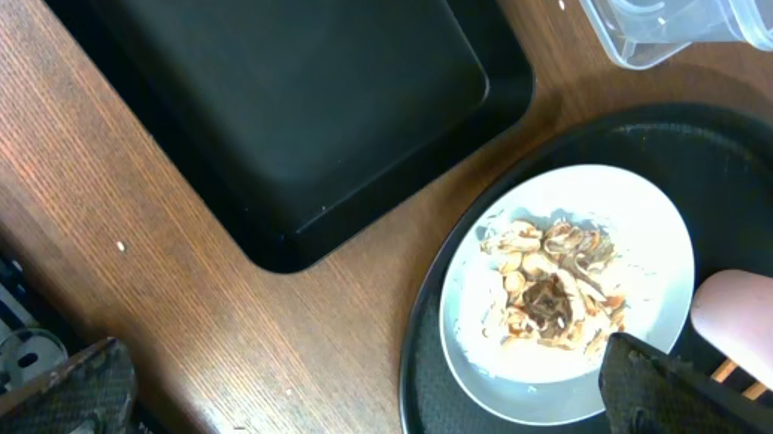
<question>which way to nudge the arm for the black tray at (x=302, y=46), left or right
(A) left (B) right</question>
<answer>(A)</answer>
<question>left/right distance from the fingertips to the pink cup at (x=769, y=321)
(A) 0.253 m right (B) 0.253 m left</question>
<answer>(A)</answer>
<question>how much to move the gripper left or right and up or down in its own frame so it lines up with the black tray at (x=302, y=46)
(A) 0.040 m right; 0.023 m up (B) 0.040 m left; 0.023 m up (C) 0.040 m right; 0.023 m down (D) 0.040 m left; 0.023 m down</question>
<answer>(B)</answer>
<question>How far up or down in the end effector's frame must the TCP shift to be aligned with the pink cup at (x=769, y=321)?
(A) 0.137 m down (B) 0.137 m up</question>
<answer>(A)</answer>
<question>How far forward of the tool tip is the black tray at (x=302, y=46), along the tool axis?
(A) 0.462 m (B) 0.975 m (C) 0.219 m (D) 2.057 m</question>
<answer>(C)</answer>
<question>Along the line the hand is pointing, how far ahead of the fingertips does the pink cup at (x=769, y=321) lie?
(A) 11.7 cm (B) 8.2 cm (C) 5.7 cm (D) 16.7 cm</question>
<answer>(D)</answer>
